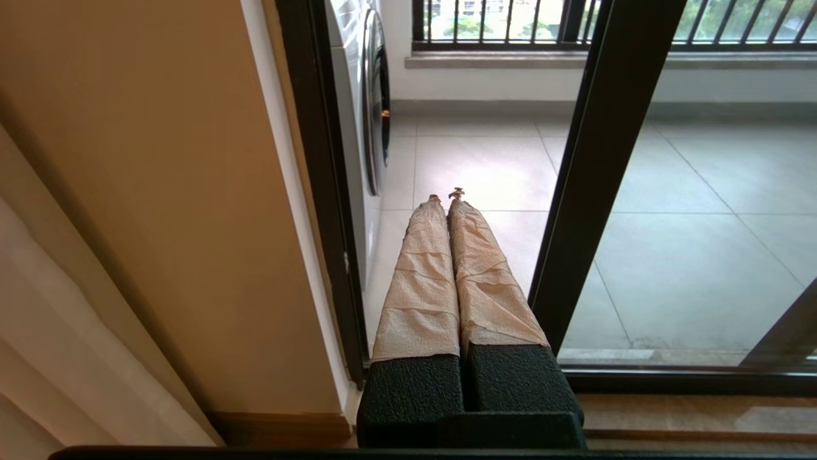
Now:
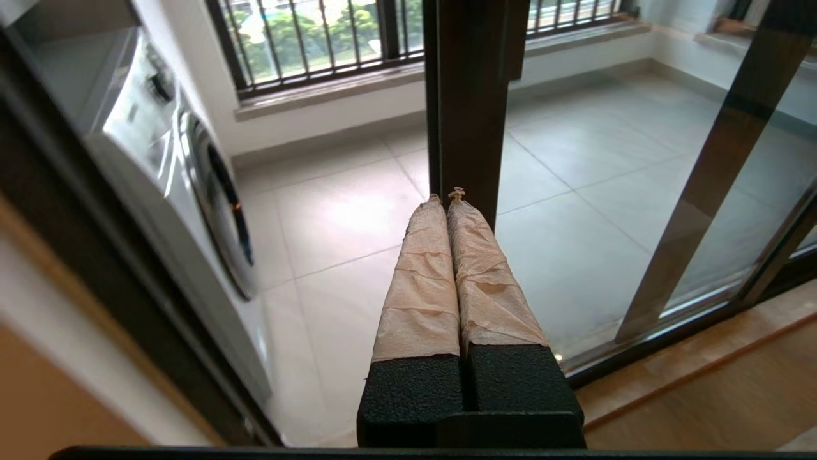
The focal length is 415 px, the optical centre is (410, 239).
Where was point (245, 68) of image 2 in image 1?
[426, 23]
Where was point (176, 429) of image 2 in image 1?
[303, 195]
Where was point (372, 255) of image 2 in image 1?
[491, 213]
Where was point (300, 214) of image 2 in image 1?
[436, 162]
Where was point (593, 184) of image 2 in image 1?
[762, 214]
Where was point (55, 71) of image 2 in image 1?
out of view
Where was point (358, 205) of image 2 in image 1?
[491, 168]
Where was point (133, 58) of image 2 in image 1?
out of view
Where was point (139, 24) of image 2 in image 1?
out of view
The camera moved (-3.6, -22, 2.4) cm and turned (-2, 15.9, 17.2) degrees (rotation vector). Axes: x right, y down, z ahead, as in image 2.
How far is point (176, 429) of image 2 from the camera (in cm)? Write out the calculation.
In image 1: (303, 195)
Lens distortion: small
Without the rotation = (303, 195) rotated by (2, -15.9, -17.2) degrees = (156, 231)
Disparity in y = 231 - 429 = -198 px
Pixels from centre = 231 - 239 = -8 px
Depth = (focal length * move down - pixels from centre * move ahead) / disparity = (415 * (-22) - (-8) * 2.4) / (-198) = (-9130 - (-19.2)) / (-198) = -9110.8 / (-198) = 46.0 cm
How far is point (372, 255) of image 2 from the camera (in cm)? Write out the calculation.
In image 1: (491, 213)
Lens distortion: small
Without the rotation = (491, 213) rotated by (2, -15.9, -17.2) degrees = (363, 193)
Disparity in y = 193 - 255 = -62 px
Pixels from centre = 193 - 239 = -46 px
Depth = (focal length * move down - pixels from centre * move ahead) / disparity = (415 * (-22) - (-46) * 2.4) / (-62) = (-9130 - (-110.4)) / (-62) = -9019.6 / (-62) = 145.5 cm
